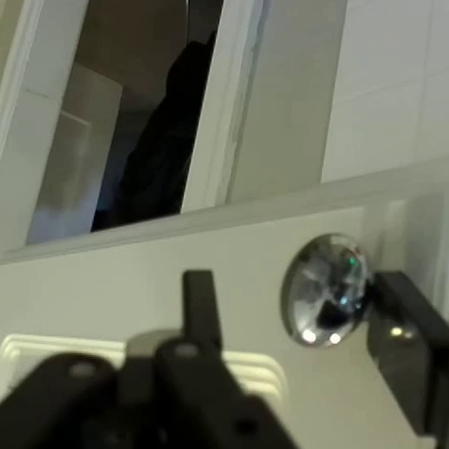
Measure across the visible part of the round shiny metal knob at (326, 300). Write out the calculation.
Actual size ~ 3.1 cm
Edge pixels: (326, 235), (326, 346)
Apparent size = 346 - 235 = 111 px
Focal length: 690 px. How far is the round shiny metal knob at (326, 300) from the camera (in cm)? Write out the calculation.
Distance = focal length * actual size / apparent size = 690 * 3.1 / 111 = 19.3 cm
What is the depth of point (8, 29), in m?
2.010
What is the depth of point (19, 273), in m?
0.434
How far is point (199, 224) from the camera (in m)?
0.277
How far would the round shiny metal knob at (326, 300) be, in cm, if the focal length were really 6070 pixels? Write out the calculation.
Distance = focal length * actual size / apparent size = 6070 * 3.1 / 111 = 169.5 cm
